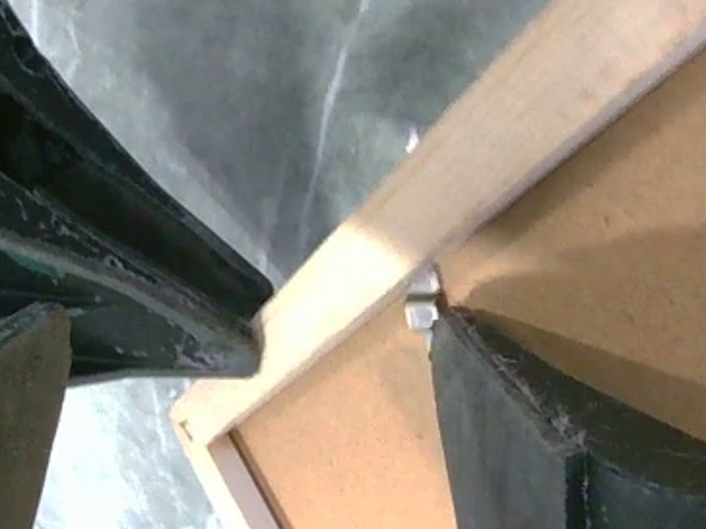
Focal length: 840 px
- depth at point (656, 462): 3.2 in
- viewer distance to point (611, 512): 2.8 in
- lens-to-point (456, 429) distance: 5.2 in
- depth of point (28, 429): 4.9 in
